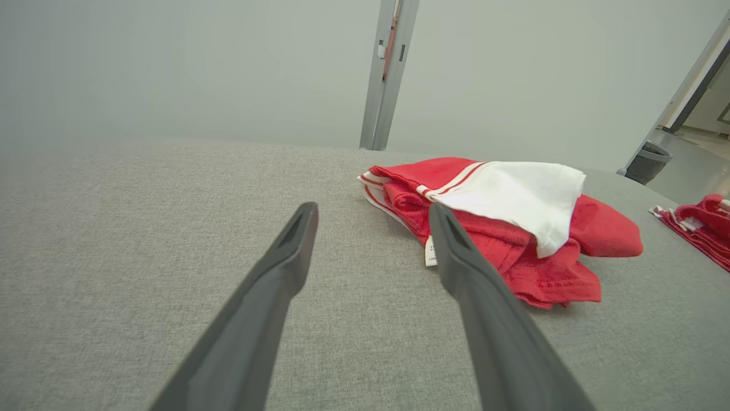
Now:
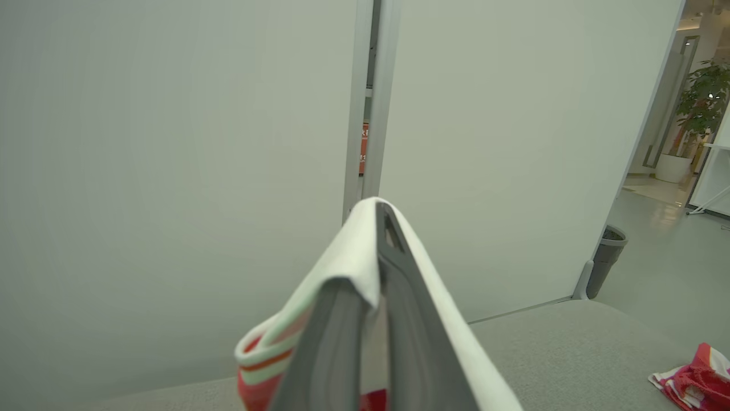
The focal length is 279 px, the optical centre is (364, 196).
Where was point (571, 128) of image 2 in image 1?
out of view
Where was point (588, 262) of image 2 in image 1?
[621, 170]
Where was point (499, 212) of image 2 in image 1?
[538, 82]
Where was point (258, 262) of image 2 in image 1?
[291, 81]
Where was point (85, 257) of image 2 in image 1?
[142, 43]
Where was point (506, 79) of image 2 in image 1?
out of view
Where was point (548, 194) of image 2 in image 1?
[597, 75]
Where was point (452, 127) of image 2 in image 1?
out of view
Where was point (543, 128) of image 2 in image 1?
out of view
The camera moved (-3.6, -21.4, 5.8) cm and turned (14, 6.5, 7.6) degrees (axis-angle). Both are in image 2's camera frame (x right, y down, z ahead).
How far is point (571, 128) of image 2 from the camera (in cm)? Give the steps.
Same point in image 1: out of view, so can't triangulate
Depth by eye ≈ 78.2 cm
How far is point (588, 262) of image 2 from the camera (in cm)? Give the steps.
Same point in image 1: (621, 170)
Lens distortion: too large to triangulate
Depth by eye ≈ 106.4 cm
